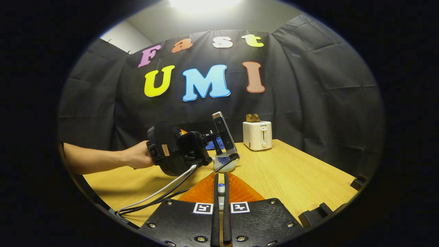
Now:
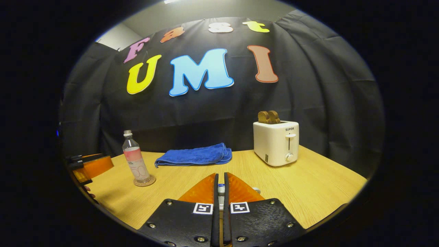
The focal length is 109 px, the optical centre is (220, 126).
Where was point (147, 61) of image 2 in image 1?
[162, 69]
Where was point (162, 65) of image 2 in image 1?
[176, 75]
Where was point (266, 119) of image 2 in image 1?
[250, 119]
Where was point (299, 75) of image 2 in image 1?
[283, 86]
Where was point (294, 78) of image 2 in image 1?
[279, 88]
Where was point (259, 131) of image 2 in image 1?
[245, 128]
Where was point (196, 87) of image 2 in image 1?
[203, 96]
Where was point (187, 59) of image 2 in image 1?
[196, 72]
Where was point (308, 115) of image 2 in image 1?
[287, 118]
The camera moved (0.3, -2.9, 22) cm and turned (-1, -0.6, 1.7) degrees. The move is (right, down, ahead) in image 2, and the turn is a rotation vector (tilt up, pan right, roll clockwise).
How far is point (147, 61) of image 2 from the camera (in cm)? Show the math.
Match in image 1: (162, 69)
Lens distortion: too large to triangulate
Estimated depth ≈ 51.8 cm
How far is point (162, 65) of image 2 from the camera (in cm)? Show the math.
Match in image 1: (176, 75)
Lens distortion: too large to triangulate
Estimated depth ≈ 53.3 cm
